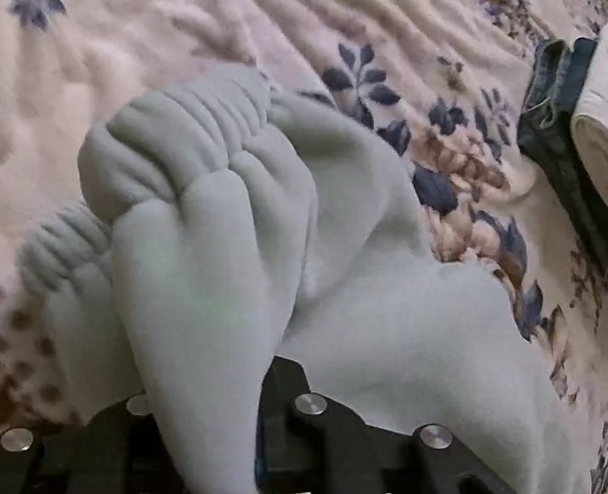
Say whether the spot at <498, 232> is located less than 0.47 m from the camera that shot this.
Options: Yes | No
Yes

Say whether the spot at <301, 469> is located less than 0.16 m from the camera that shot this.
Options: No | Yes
Yes

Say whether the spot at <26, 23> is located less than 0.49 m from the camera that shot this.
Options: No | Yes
Yes

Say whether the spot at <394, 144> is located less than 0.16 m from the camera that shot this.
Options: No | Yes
No

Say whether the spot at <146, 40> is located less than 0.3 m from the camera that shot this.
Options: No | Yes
Yes

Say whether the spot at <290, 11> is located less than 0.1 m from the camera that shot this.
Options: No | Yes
No

